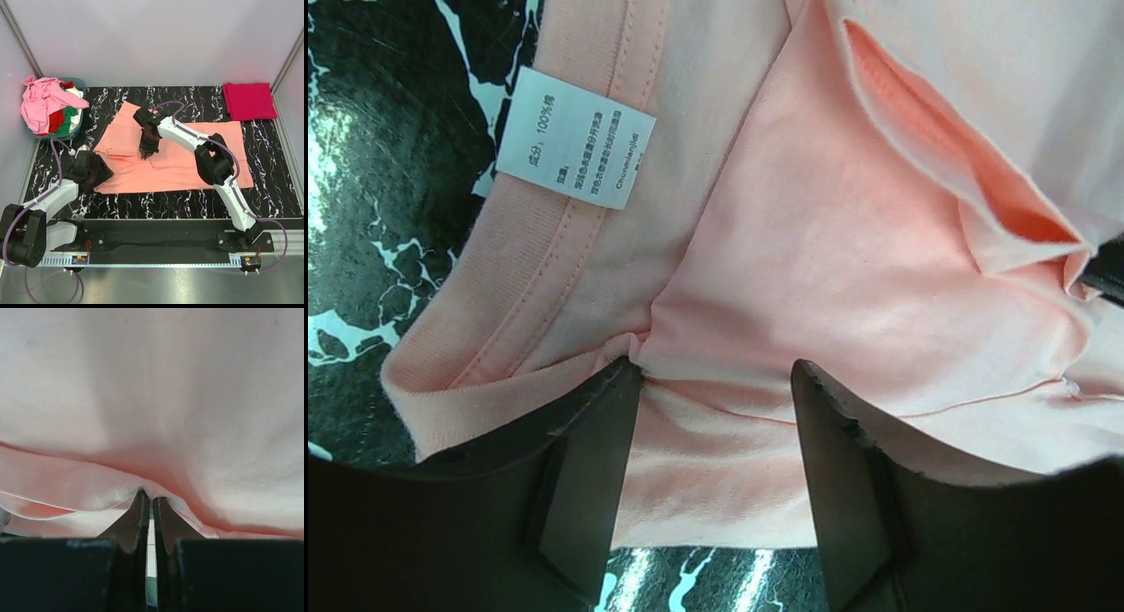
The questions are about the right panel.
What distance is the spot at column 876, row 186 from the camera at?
Its depth is about 168 mm.
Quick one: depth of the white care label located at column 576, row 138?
Roughly 123 mm from the viewpoint.
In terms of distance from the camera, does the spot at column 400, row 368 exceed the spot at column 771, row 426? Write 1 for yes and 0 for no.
0
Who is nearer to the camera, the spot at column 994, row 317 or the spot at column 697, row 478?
The nearer one is the spot at column 697, row 478.
